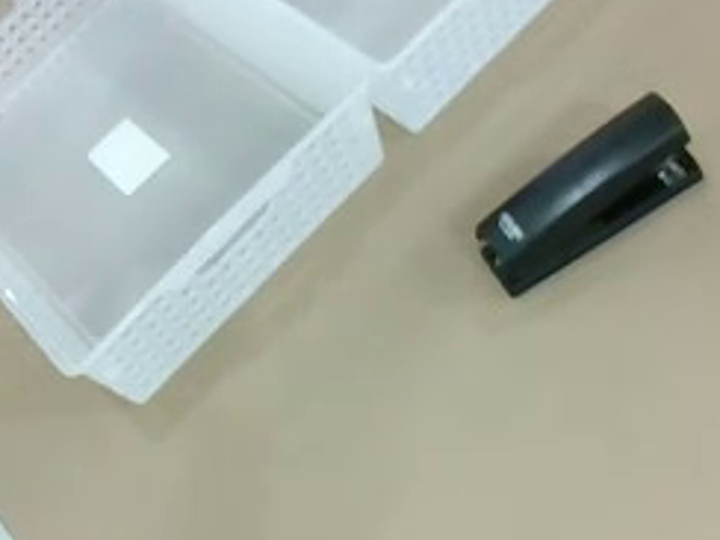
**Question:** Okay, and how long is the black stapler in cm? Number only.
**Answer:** 11.6

